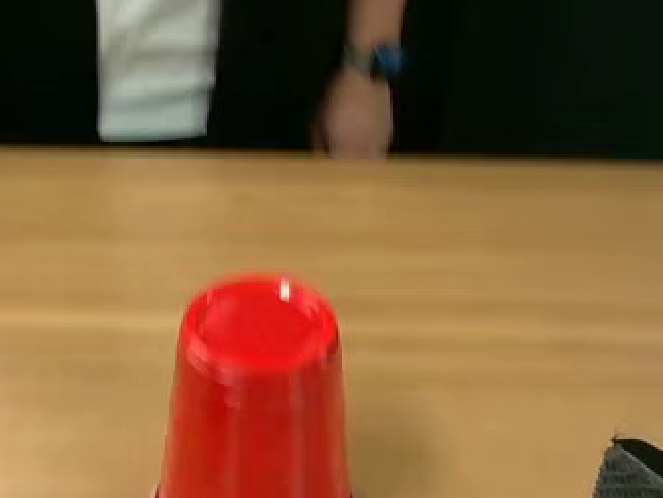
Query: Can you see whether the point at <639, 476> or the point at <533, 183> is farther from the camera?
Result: the point at <533, 183>
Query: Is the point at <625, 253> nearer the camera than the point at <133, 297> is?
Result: no
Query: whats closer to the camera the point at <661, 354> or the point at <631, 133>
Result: the point at <661, 354>
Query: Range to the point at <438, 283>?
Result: 546 millimeters
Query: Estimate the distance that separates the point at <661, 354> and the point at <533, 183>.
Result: 208 millimeters
